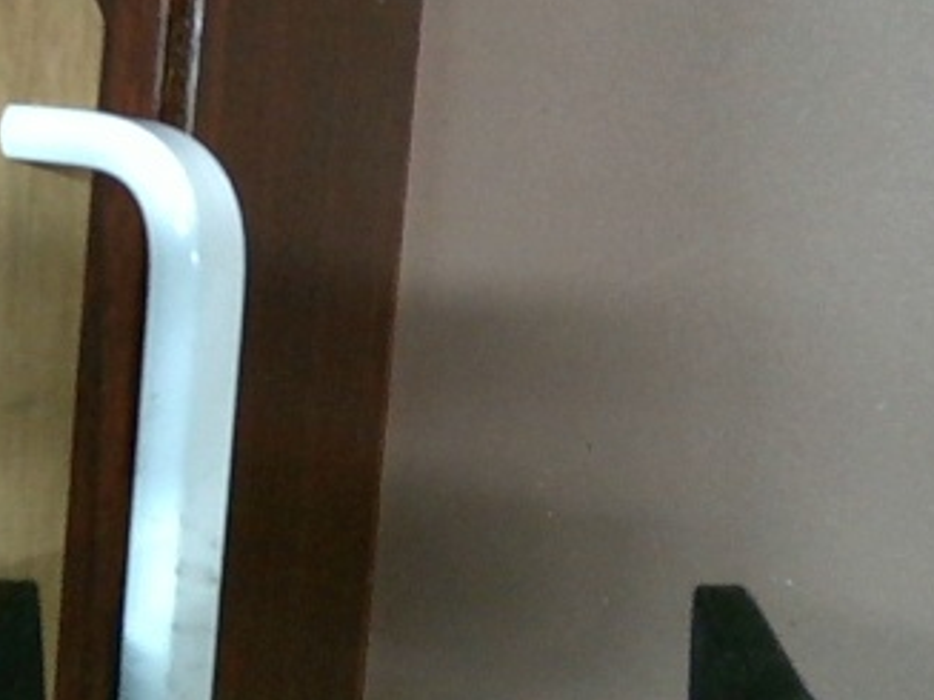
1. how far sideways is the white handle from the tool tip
left by 2.1cm
